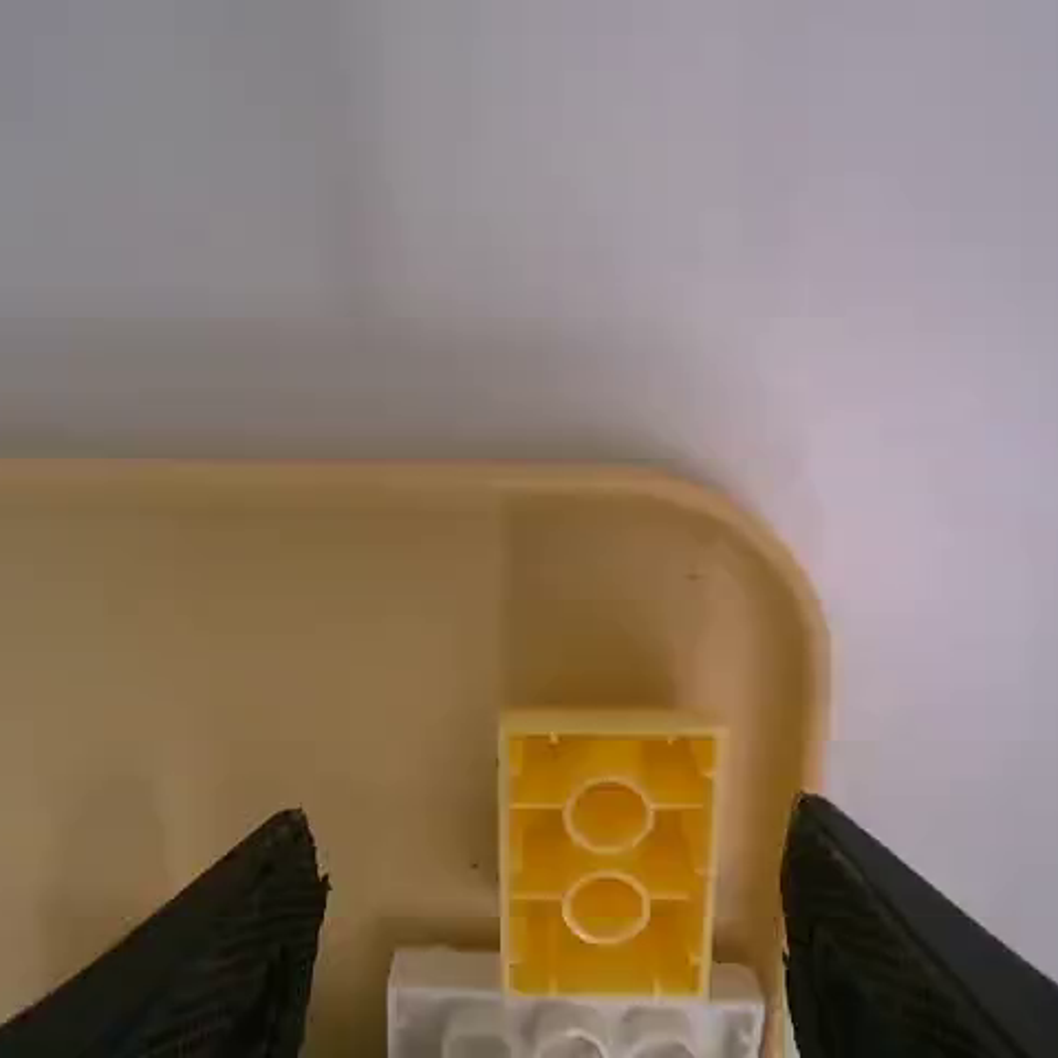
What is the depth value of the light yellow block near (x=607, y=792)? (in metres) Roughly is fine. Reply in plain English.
The camera is separated from the light yellow block near (x=607, y=792) by 0.13 m.

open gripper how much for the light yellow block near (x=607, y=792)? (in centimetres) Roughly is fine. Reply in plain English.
Measured across, the light yellow block near (x=607, y=792) comes to 3 cm.

